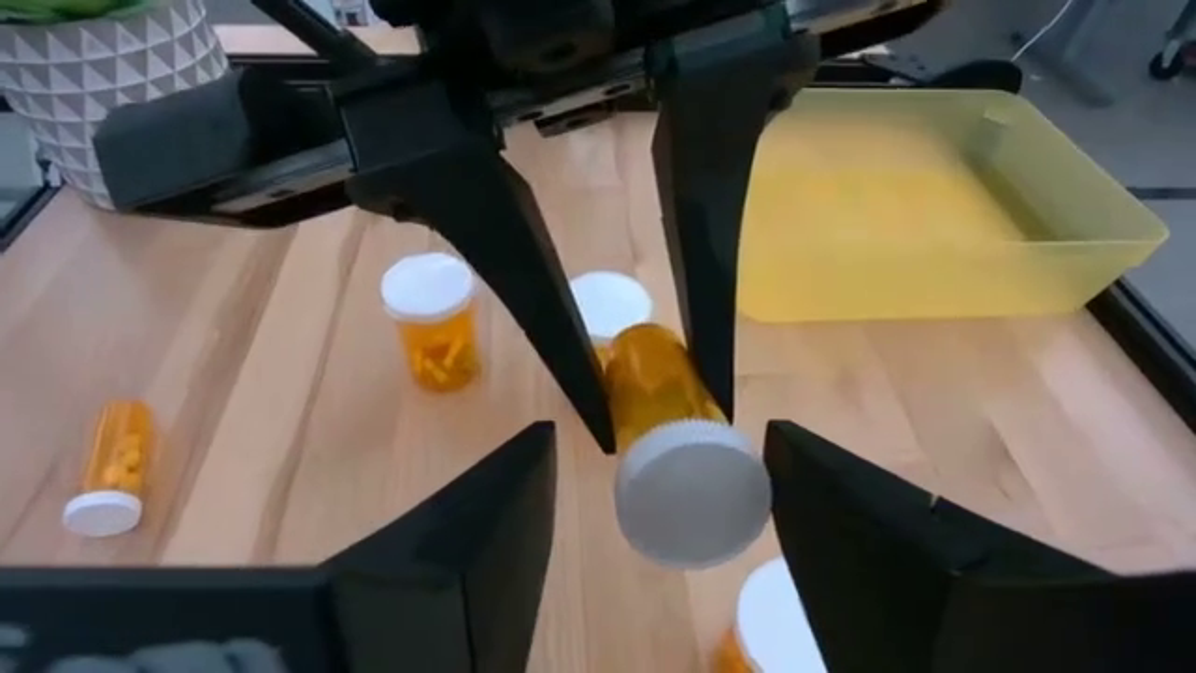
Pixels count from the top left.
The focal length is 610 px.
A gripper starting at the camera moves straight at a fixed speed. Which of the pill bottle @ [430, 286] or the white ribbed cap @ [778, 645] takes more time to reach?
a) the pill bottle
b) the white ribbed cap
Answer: a
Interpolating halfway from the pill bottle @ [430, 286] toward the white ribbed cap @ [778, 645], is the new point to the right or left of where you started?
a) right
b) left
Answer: a
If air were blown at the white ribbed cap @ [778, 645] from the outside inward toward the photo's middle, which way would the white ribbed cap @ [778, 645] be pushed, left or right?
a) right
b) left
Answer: b
